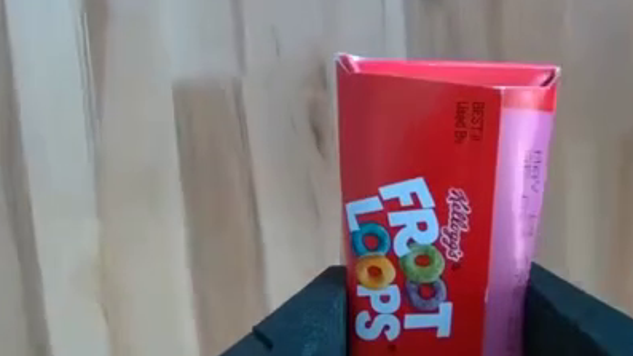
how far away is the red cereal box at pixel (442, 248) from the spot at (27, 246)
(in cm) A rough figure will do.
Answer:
roughly 30 centimetres
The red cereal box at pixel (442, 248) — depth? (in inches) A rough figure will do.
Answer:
I'd estimate 3 inches.
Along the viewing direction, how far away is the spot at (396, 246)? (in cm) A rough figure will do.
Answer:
Looks like 9 centimetres.
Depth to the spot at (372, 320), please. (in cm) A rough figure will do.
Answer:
Depth: 9 centimetres.
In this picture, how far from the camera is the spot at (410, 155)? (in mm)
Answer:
Estimated at 84 millimetres.
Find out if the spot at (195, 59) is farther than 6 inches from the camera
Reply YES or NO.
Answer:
YES
